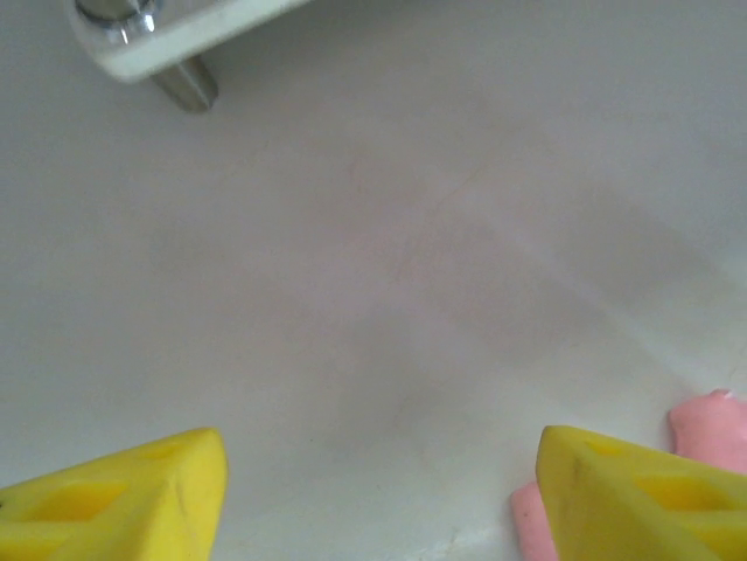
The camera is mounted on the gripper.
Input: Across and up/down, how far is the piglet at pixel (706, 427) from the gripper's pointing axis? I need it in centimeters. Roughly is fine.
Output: right 14 / down 7
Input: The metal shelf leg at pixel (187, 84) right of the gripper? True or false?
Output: false
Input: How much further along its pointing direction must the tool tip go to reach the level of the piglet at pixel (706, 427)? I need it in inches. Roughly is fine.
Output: 3
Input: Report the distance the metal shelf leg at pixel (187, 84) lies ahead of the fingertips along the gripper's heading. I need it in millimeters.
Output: 150
